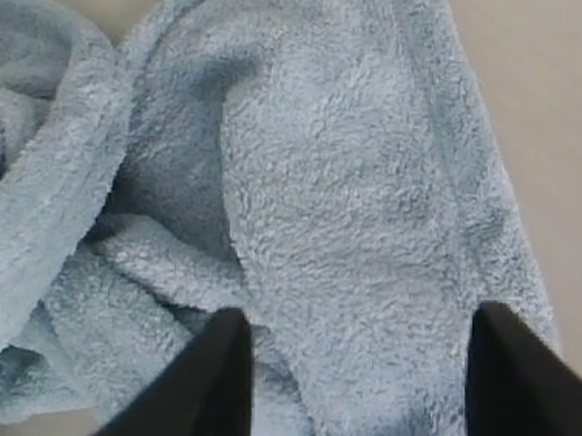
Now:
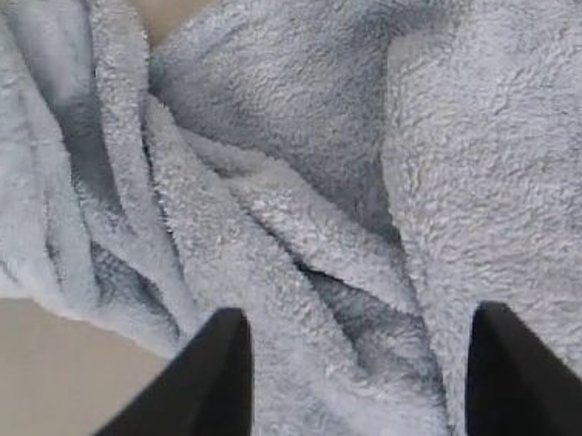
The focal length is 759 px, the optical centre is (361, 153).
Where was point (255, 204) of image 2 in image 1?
[118, 257]
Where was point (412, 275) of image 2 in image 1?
[250, 286]
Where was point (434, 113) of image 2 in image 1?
[261, 144]
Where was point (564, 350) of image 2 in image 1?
[382, 324]
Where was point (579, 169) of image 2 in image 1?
[390, 171]
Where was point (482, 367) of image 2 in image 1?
on the gripper
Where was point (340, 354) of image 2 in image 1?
hidden
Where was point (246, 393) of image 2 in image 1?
on the gripper
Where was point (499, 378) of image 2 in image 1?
on the gripper
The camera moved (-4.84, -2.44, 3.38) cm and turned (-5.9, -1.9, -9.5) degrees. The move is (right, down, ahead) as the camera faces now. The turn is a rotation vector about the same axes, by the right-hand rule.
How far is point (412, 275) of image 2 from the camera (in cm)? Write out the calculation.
In image 1: (250, 286)
Lens distortion: small
With the camera's turn undone = (250, 286) rotated by (5.9, 1.9, 9.5) degrees = (263, 189)
Disparity in x = 263 − 412 = -149 px
Pixels from centre = 263 − 361 = -98 px
Depth = (focal length × move right − pixels from centre × move ahead) ÷ disparity = (759 × (-4.84) − (-98) × 3.38) ÷ (-149) = (-3673.56 − (-331.24)) ÷ (-149) = -3342.32 ÷ (-149) = 22.4 cm
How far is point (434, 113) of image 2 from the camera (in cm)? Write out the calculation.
In image 1: (261, 144)
Lens distortion: small
With the camera's turn undone = (261, 144) rotated by (5.9, 1.9, 9.5) degrees = (295, 52)
Disparity in x = 295 − 434 = -139 px
Pixels from centre = 295 − 361 = -66 px
Depth = (focal length × move right − pixels from centre × move ahead) ÷ disparity = (759 × (-4.84) − (-66) × 3.38) ÷ (-139) = (-3673.56 − (-223.08)) ÷ (-139) = -3450.48 ÷ (-139) = 24.8 cm
